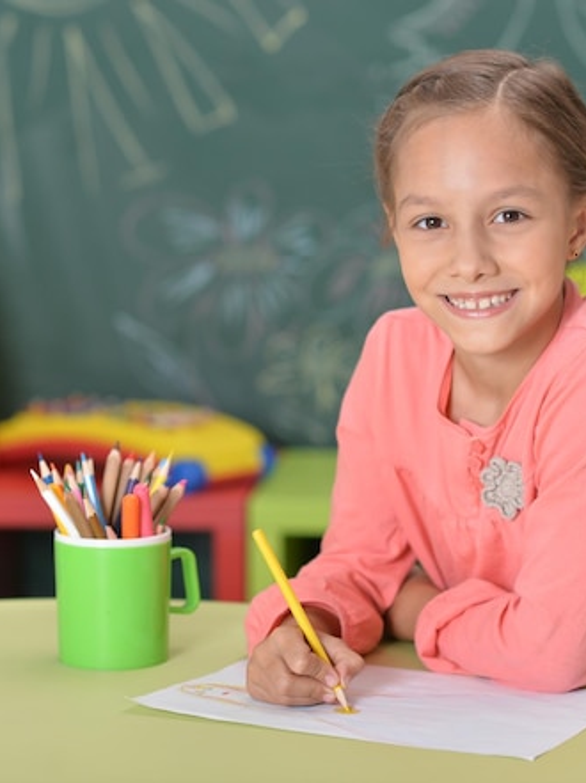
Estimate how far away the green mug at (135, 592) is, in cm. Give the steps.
Endpoints: (56, 600), (200, 600)
Physical span ~ 10.4 cm
Span in the image = 200 - 56 = 144 px
Focal length ~ 1900 px
Distance from the camera = focal length * physical span / span in the image = 1900 * 10.4 / 144 = 137.2 cm
